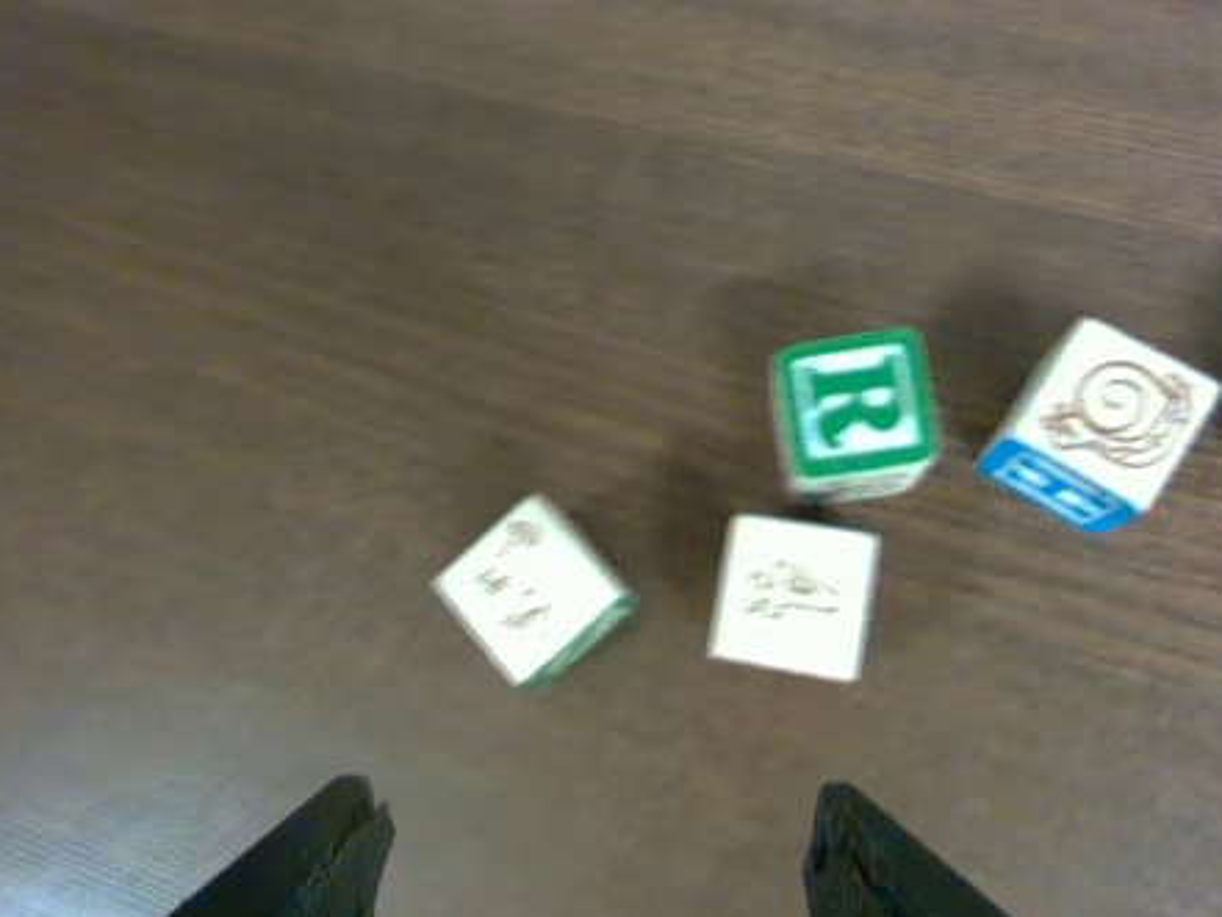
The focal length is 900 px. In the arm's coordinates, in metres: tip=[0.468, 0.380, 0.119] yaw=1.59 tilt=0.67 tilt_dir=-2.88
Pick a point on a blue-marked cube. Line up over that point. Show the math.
Blue-marked cube: at (1101, 419)
Going straight down, the gripper lands at: (683, 755)
Offset right in the image ≈ 0.088 m
Offset up in the image ≈ 0.068 m
Image right, in the arm's axes = (cos(yaw), sin(yaw)) = (cos(1.59), sin(1.59)) = (-0.019, 1.000)
Image up, in the arm's axes = (-sin(yaw), cos(yaw)) = (-1.000, -0.019)
Move = offset right × image right + offset up × image up = 0.088 × (-0.019, 1.000) + 0.068 × (-1.000, -0.019) = (-0.070, 0.087) m
Target = tip + move = (0.468, 0.380) + (-0.070, 0.087) = (0.398, 0.467) m
Length of the move = √((-0.070)² + 0.087²) = 0.112 m
Lined up before moving (within 0.02 m)? 0.112 ≥ 0.02, so no
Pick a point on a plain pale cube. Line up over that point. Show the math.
Plain pale cube: at (799, 599)
Going straight down, the gripper lands at: (683, 755)
Offset right in the image ≈ 0.028 m
Offset up in the image ≈ 0.032 m
Image right, in the arm's axes = (cos(yaw), sin(yaw)) = (cos(1.59), sin(1.59)) = (-0.019, 1.000)
Image up, in the arm's axes = (-sin(yaw), cos(yaw)) = (-1.000, -0.019)
Move = offset right × image right + offset up × image up = 0.028 × (-0.019, 1.000) + 0.032 × (-1.000, -0.019) = (-0.033, 0.027) m
Target = tip + move = (0.468, 0.380) + (-0.033, 0.027) = (0.435, 0.407) m
Length of the move = √((-0.033)² + 0.027²) = 0.043 m
Lined up before moving (within 0.02 m)? 0.043 ≥ 0.02, so no
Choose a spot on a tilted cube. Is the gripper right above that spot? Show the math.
Tilted cube: at (536, 588)
Going straight down, the gripper lands at: (683, 755)
Offset right in the image ≈ -0.028 m
Offset up in the image ≈ 0.036 m
Image right, in the arm's axes = (cos(yaw), sin(yaw)) = (cos(1.59), sin(1.59)) = (-0.019, 1.000)
Image up, in the arm's axes = (-sin(yaw), cos(yaw)) = (-1.000, -0.019)
Move = offset right × image right + offset up × image up = -0.028 × (-0.019, 1.000) + 0.036 × (-1.000, -0.019) = (-0.035, -0.029) m
Target = tip + move = (0.468, 0.380) + (-0.035, -0.029) = (0.433, 0.351) m
Length of the move = √((-0.035)² + (-0.029)²) = 0.045 m
Lined up (within 0.02 m)? 0.045 ≥ 0.02, so no
